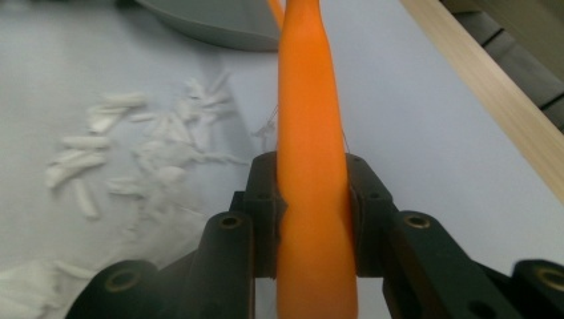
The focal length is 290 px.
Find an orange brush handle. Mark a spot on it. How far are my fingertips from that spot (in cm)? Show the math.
Where the fingertips would meet: at (304, 175), depth ~ 11.2 cm
Orange brush handle: at (315, 277), depth ~ 7.4 cm
Forward = object depth - fingertip depth = 7.4 - 11.2 = -3.8 cm
Right of the fingertips ~ 0.0 cm
Down from the fingertips ~ 2.4 cm
Total distance = sqrt(forward**2 + right**2 + down**2) = sqrt((-3.8)**2 + 0.0**2 + 2.4**2) = 4.5 cm
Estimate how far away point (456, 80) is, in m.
0.287
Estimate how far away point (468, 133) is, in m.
0.252
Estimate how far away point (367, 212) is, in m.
0.075
